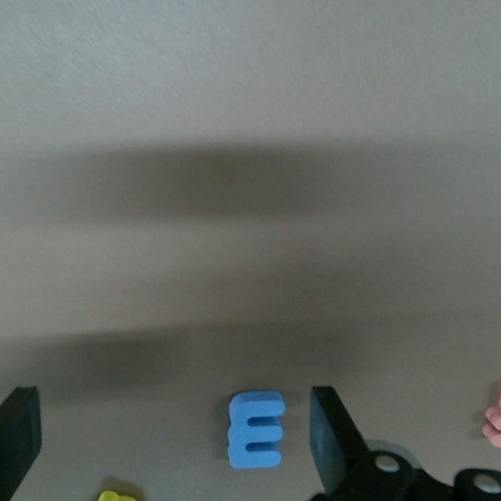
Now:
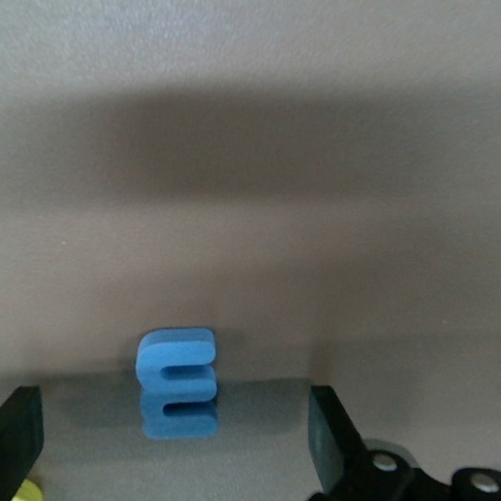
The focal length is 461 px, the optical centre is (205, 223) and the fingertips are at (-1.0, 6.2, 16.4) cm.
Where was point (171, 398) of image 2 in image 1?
[252, 439]
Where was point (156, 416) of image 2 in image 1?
[241, 451]
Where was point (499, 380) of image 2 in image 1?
[466, 428]
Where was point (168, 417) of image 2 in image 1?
[249, 452]
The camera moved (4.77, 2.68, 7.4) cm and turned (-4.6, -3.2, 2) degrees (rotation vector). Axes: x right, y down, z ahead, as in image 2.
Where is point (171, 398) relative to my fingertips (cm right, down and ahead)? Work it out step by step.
In image 1: (252, 439)
Lens distortion: small
Without the rotation = (252, 439) rotated by (4.6, 3.2, -2) degrees = (283, 395)
Parallax in x = 283 - 171 = 112 px
Pixels from centre = 283 - 205 = 78 px
Depth = (focal length * move right - pixels from centre * move ahead) / parallax = (461 * 4.77 - 78 * 7.4) / 112 = (2198.97 - 577.2) / 112 = 1621.77 / 112 = 14.5 cm
Right of the camera = (x - centre x) * depth / focal length = (171 - 205) * 14.5 / 461 = -1.1 cm
Down from the camera = (y - centre y) * depth / focal length = (398 - 223) * 14.5 / 461 = 5.5 cm
From the fingertips = (right, down, depth) - fingertips = (-1.1, 5.5, 14.5) - (-1.0, 6.2, 16.4) = (-0.1, -0.7, -1.9) cm
Would the fingertips close on that exact spot? yes
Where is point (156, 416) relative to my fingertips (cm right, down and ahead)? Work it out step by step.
In image 1: (241, 451)
Lens distortion: small
Without the rotation = (241, 451) rotated by (4.6, 3.2, -2) degrees = (272, 406)
Parallax in x = 272 - 156 = 116 px
Pixels from centre = 272 - 205 = 67 px
Depth = (focal length * move right - pixels from centre * move ahead) / parallax = (461 * 4.77 - 67 * 7.4) / 116 = (2198.97 - 495.8) / 116 = 1703.17 / 116 = 14.7 cm
Right of the camera = (x - centre x) * depth / focal length = (156 - 205) * 14.7 / 461 = -1.6 cm
Down from the camera = (y - centre y) * depth / focal length = (416 - 223) * 14.7 / 461 = 6.2 cm
From the fingertips = (right, down, depth) - fingertips = (-1.6, 6.2, 14.7) - (-1.0, 6.2, 16.4) = (-0.6, 0.0, -1.7) cm
Would the fingertips close on that exact spot? yes
